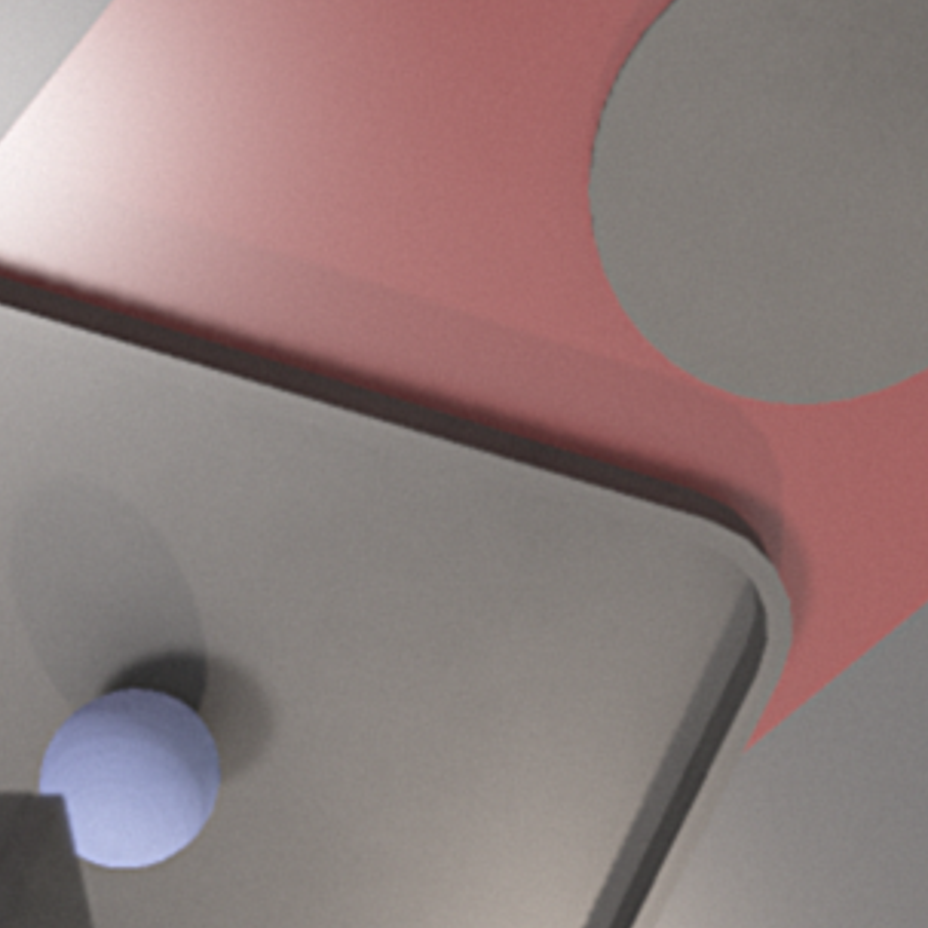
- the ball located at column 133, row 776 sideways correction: 0.085 m to the left
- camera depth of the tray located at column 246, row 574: 0.324 m
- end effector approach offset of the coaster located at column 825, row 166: 0.224 m
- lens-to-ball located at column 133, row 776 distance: 0.302 m
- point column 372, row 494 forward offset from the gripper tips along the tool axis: 0.220 m
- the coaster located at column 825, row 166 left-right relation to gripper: right
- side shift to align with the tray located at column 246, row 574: 0.062 m to the left
